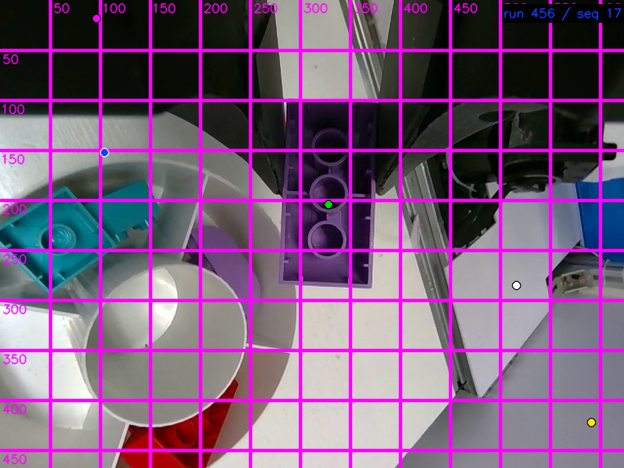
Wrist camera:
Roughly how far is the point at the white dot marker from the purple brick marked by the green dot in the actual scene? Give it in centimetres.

49.7

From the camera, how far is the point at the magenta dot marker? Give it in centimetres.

2.9

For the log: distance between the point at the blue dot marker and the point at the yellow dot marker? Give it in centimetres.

53.5

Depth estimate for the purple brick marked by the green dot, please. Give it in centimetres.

13.7

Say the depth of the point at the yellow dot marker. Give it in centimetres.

41.2

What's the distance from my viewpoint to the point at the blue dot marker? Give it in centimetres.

23.5

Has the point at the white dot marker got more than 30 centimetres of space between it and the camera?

Yes

